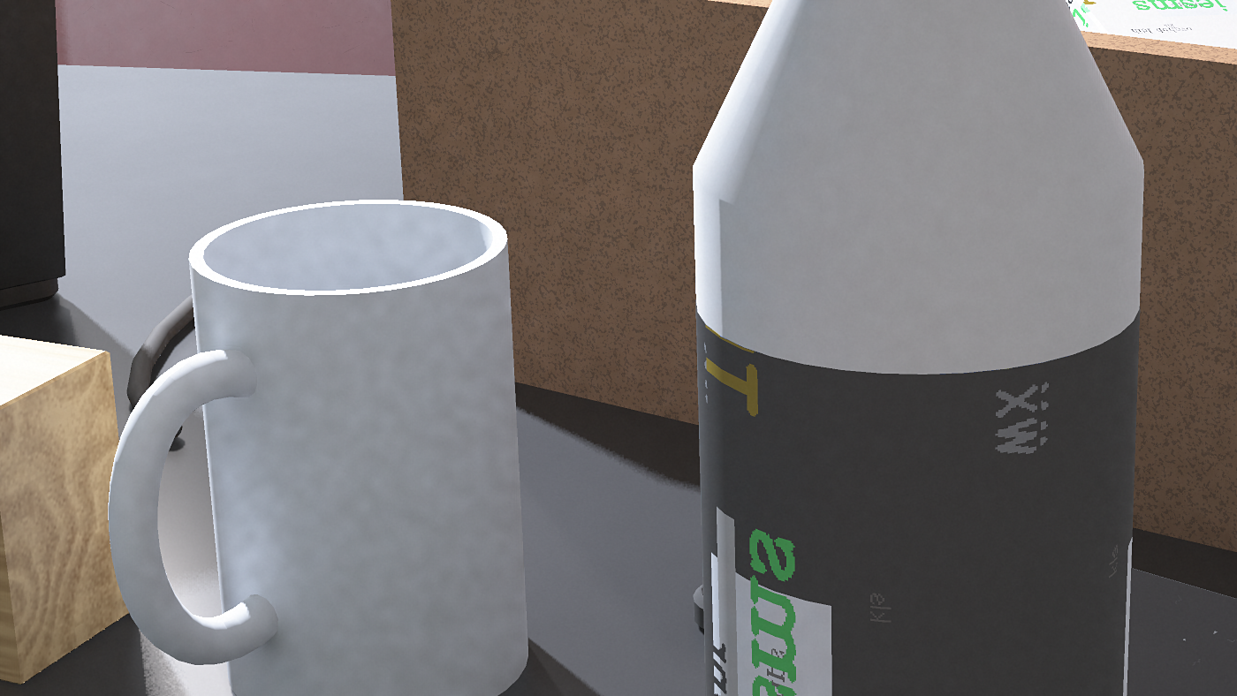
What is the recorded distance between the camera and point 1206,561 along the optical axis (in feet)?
2.06

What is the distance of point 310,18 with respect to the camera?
412.1 centimetres

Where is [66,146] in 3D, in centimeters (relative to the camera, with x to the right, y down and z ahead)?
(-21.8, -8.0, 103.2)

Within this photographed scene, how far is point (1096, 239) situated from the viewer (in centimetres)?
38.2

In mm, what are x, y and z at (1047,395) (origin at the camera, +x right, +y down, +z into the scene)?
(63, 7, 384)

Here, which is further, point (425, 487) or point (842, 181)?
point (425, 487)

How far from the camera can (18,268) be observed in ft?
2.74

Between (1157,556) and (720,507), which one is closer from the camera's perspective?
(720,507)

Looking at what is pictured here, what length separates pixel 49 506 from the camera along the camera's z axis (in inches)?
23.13

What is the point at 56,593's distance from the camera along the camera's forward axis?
0.59 metres

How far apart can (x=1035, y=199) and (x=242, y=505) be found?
0.767 ft

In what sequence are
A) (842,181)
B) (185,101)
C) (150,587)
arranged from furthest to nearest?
(185,101) > (150,587) > (842,181)

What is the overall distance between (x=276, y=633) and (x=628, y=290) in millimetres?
198

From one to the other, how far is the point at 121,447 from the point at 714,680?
15.5 centimetres

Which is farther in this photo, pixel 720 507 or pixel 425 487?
pixel 425 487

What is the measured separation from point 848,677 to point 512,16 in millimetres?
360

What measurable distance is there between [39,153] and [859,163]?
498 millimetres

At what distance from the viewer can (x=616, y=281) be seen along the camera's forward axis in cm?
72.7

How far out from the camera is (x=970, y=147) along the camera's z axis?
1.223 ft

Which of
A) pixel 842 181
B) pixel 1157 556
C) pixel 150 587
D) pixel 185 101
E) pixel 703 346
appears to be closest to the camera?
pixel 842 181

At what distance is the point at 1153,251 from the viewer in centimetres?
62.2

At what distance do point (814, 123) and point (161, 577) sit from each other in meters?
0.21

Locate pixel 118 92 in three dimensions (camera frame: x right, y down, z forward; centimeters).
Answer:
(-21.3, -10.9, 111.4)
